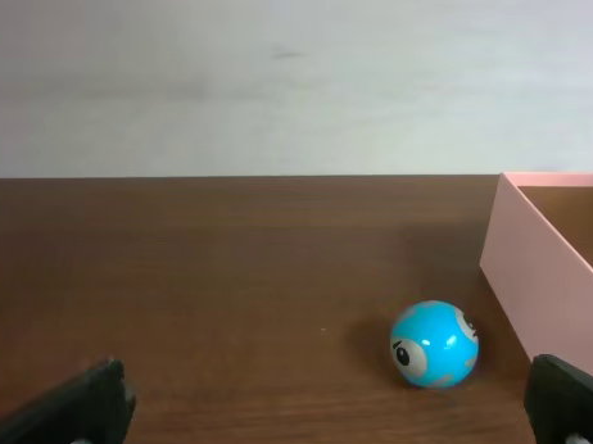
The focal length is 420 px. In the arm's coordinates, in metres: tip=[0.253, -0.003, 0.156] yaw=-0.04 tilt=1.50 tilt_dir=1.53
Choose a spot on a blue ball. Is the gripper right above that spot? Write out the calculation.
Blue ball: pixel (435, 341)
Going straight down, the gripper lands: below the picture
Offset right in the picture ~ 0.068 m
Offset up in the picture ~ 0.129 m
Picture right, in the arm's axes = (cos(yaw), sin(yaw)) = (cos(-0.04), sin(-0.04)) = (0.999, -0.040)
Picture up, in the arm's axes = (-sin(yaw), cos(yaw)) = (0.040, 0.999)
Move = offset right * picture right + offset up * picture up = 0.068 * (0.999, -0.040) + 0.129 * (0.040, 0.999) = (0.073, 0.126) m
Target = tip + move = (0.253, -0.003) + (0.073, 0.126) = (0.326, 0.123) m
Distance to move = sqrt(0.073**2 + 0.126**2) = 0.146 m
Lined up (within 0.02 m)? 0.146 >= 0.02, so no
